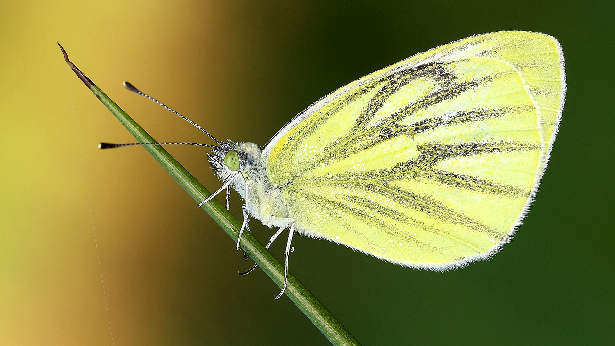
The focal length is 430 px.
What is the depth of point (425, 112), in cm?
3.1
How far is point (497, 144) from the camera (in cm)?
3.0
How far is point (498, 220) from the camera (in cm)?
3.0
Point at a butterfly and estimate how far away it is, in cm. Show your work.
Location: (409, 152)
Edge pixels: (202, 204), (560, 108)
Apparent size = sqrt((560 - 202)**2 + (204 - 108)**2) = 371 px
Actual size ~ 2.7 cm
Distance from the camera = focal length * actual size / apparent size = 430 * 2.7 / 371 = 3.1 cm
